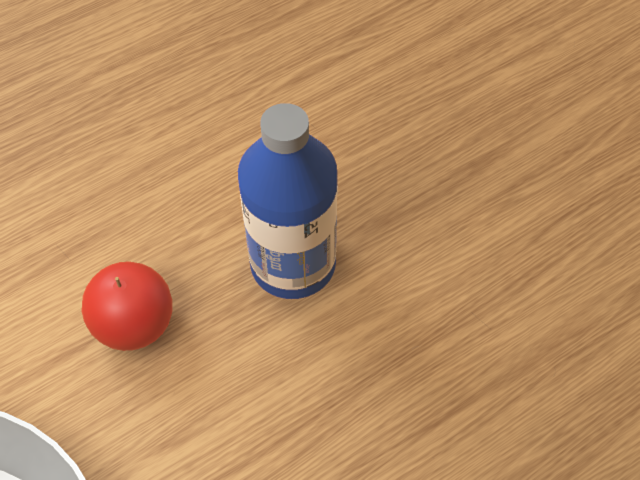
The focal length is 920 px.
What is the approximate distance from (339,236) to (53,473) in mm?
275

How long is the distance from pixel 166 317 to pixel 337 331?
126 millimetres

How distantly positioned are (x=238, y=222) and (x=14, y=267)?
0.577ft

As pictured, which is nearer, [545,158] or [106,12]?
[545,158]

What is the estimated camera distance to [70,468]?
0.585 m

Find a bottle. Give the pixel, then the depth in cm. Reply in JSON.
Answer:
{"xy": [289, 205], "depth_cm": 59.6}

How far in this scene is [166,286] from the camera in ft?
2.163

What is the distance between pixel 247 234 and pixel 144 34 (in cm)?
28.4

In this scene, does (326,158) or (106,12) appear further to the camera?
(106,12)

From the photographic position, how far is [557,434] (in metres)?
0.639

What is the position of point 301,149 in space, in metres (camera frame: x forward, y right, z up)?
(0.582, -0.012, 0.057)

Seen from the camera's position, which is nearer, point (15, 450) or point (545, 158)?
point (15, 450)

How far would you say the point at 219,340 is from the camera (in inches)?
26.74

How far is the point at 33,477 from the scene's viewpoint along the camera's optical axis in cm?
61.3

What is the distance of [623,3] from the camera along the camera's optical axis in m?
0.861

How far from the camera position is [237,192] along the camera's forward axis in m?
0.750

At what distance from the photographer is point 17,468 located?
2.025 ft

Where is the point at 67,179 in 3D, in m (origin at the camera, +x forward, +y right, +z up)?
(0.758, -0.207, 0.050)
